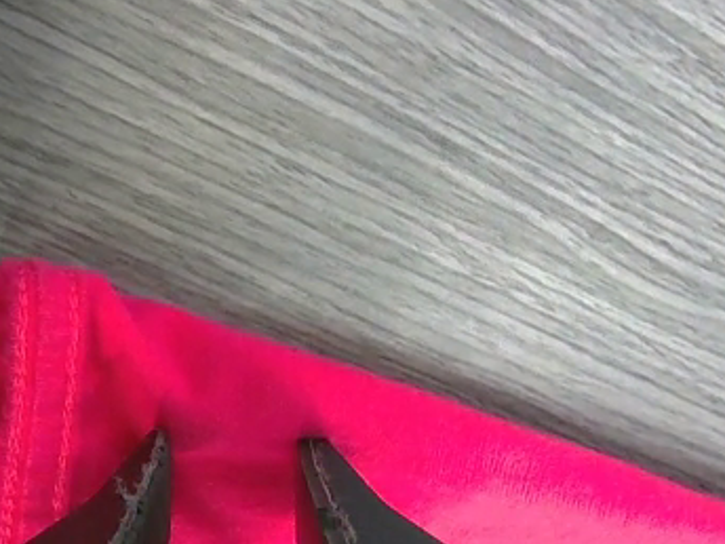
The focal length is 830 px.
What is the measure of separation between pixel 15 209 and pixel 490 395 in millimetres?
96

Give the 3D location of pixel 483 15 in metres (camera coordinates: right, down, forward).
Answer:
(0.020, -0.044, 0.151)

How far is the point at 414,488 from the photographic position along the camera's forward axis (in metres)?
0.154

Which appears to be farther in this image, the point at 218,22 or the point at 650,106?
the point at 650,106

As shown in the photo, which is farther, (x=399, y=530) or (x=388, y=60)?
(x=388, y=60)

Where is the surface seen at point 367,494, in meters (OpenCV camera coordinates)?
(0.001, 0.030, 0.111)

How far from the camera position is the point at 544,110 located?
0.518ft

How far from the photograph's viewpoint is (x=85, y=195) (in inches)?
5.41

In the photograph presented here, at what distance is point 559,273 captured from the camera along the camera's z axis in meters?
0.165

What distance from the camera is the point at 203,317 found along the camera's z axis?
14.7 centimetres

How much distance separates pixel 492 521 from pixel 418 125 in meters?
0.077

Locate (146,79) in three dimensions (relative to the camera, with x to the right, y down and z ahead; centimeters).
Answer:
(-3.6, -3.2, 13.7)

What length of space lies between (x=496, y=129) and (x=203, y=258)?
0.189 feet

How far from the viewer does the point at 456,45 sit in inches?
5.94

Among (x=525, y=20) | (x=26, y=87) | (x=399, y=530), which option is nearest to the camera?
(x=399, y=530)

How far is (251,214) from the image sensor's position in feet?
0.479

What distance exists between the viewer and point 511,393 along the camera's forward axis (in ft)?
0.549

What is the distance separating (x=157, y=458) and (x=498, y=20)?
9.5 centimetres

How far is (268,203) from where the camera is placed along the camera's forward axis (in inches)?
5.77

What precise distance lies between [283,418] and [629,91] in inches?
3.42

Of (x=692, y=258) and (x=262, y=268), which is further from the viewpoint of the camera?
(x=692, y=258)

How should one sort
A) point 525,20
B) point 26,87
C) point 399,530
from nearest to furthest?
point 399,530 < point 26,87 < point 525,20
